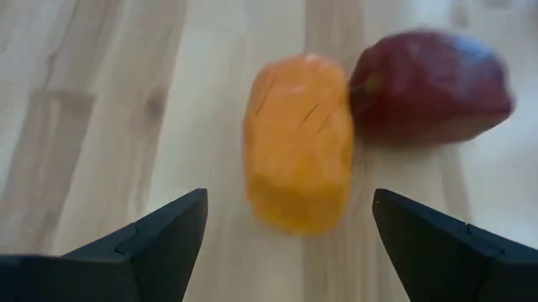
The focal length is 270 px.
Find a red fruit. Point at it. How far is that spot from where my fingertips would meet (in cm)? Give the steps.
Where the fingertips would meet: at (296, 201), depth: about 11.0 cm
Red fruit: at (429, 84), depth: about 12.7 cm
Ahead = object depth - fingertip depth = 12.7 - 11.0 = 1.7 cm
Right of the fingertips: about 6.4 cm
Down from the fingertips: about -5.2 cm
Straight-line distance = sqrt(ahead^2 + right^2 + down^2) = sqrt(1.7^2 + 6.4^2 + (-5.2)^2) = 8.4 cm
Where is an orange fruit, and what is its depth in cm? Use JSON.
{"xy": [298, 143], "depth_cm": 11.9}
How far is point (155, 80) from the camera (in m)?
0.177
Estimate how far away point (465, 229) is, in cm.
7.1
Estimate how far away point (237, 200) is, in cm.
15.7
